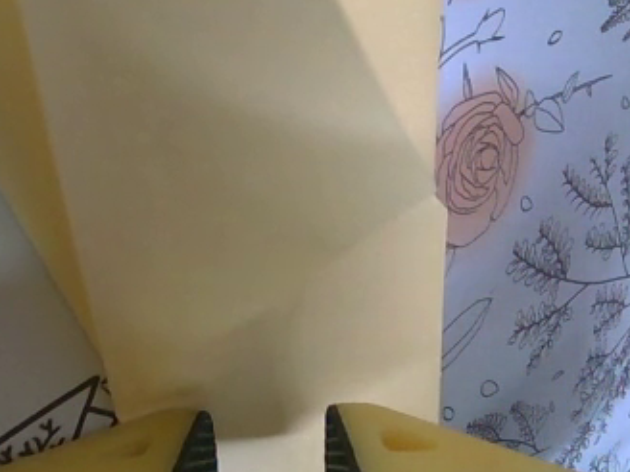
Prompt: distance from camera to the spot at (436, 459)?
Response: 77 millimetres.

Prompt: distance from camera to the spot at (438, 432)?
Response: 84 millimetres.

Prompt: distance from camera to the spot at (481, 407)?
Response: 151 millimetres.

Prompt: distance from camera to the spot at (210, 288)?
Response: 88 millimetres.

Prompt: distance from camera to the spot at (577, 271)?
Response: 164 millimetres.

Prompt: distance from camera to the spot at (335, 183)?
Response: 96 millimetres.

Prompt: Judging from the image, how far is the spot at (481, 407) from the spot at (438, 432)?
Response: 70 millimetres.

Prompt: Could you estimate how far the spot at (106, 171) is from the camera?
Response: 74 millimetres.

